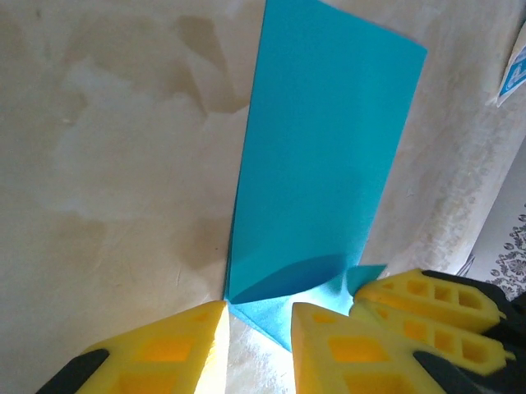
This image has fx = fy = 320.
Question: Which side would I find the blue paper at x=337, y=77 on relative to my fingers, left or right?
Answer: right

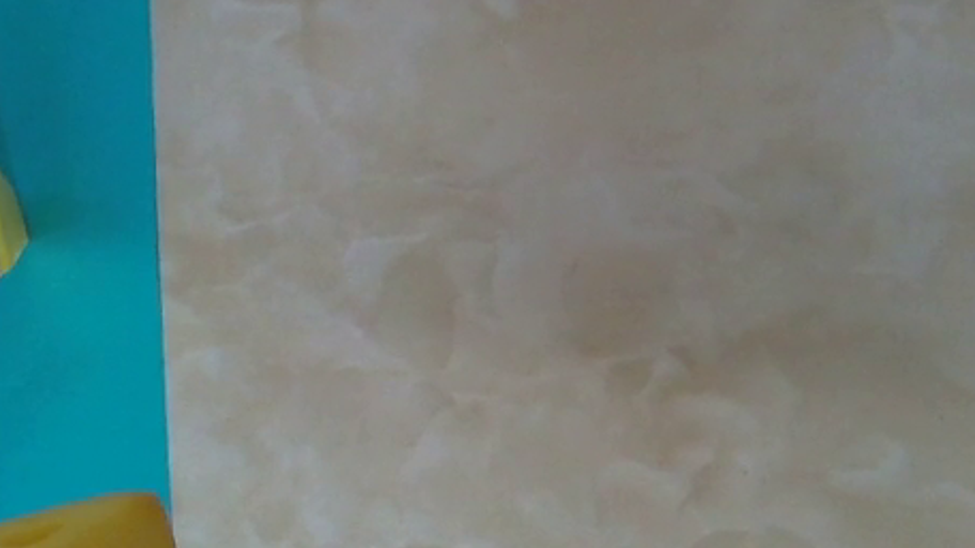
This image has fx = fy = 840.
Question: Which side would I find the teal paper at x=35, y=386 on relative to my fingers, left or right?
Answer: left

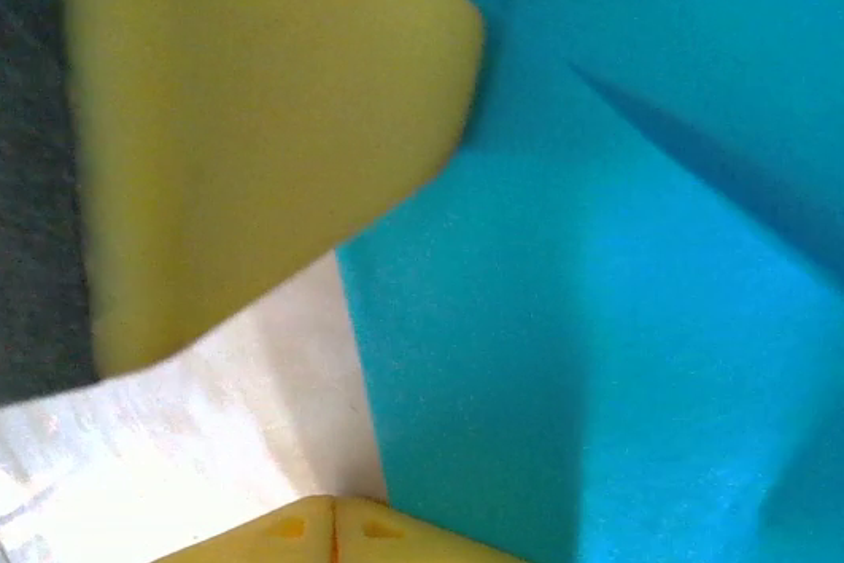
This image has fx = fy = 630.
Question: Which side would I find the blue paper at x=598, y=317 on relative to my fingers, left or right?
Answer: right

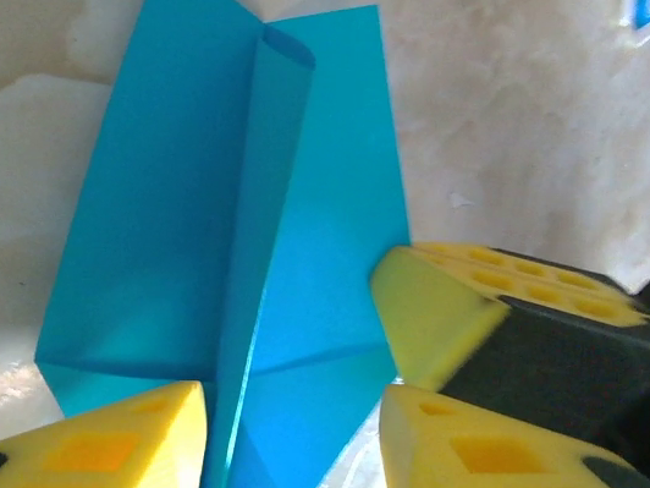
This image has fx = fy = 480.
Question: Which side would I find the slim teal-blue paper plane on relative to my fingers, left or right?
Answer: left

